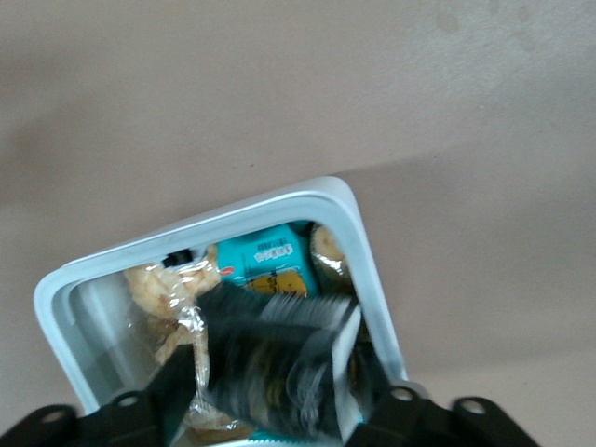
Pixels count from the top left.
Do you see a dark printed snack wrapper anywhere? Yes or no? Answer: yes
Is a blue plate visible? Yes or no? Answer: no
